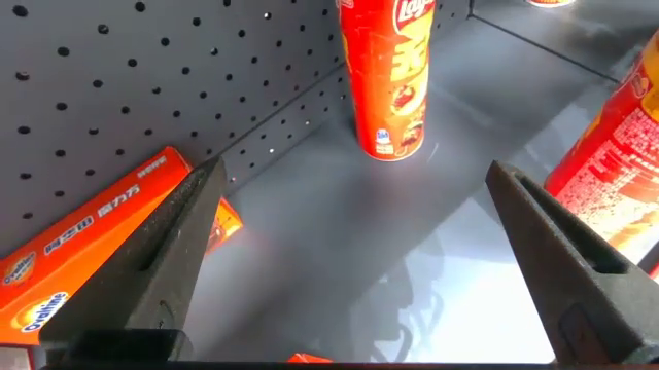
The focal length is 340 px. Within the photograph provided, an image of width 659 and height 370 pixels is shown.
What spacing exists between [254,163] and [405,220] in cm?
15.0

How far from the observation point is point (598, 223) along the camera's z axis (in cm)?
18.9

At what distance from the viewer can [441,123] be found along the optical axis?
0.34 meters

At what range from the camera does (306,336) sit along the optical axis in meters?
0.26

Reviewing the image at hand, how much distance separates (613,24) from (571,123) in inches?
6.34

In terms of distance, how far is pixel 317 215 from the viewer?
312 mm

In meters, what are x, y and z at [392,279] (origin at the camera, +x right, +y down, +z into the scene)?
(0.050, 0.074, 0.272)

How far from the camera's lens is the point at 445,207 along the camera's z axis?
29.7 centimetres

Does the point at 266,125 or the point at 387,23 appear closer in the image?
the point at 387,23

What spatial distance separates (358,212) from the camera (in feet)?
1.01

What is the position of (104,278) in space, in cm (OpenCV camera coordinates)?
(-5.0, 2.0, 7.3)

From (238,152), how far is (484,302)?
9.22 inches

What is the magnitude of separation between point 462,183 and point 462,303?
10.7 cm

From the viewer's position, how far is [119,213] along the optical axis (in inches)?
8.86

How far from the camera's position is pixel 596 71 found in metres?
0.35

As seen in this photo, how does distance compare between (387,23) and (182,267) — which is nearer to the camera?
(182,267)

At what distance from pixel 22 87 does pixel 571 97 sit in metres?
0.43

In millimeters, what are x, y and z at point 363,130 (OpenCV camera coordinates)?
(31, -53, 309)

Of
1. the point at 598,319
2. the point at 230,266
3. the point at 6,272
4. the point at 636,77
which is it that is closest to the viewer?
the point at 598,319

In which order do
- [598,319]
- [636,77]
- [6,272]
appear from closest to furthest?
1. [598,319]
2. [636,77]
3. [6,272]

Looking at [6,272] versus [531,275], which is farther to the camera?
[6,272]

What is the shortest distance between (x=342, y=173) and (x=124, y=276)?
26.7 cm

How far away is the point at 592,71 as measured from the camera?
0.35 m
